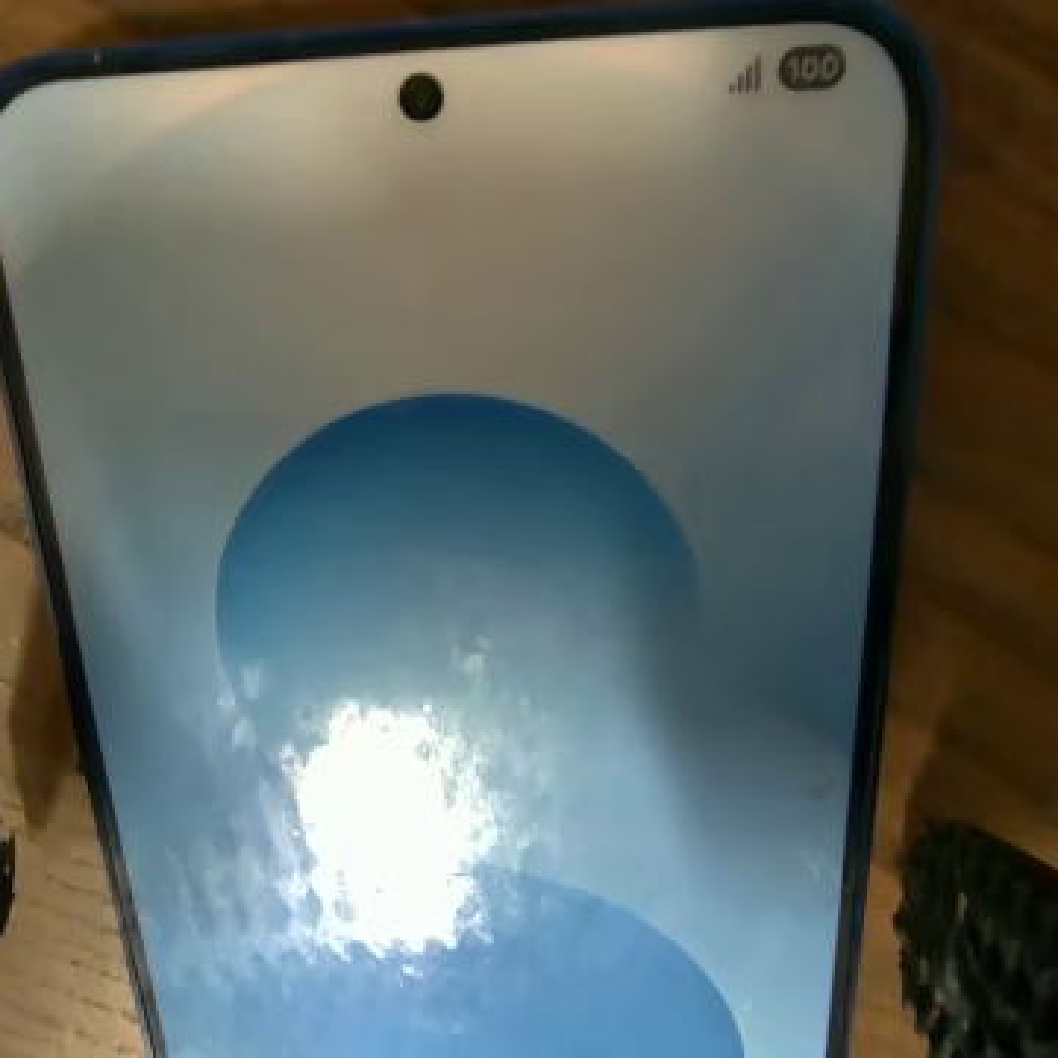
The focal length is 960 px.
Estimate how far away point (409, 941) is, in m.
0.101
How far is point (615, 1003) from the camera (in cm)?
10.2
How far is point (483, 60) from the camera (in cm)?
7.4
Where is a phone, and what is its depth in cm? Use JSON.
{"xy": [456, 283], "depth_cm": 8.0}
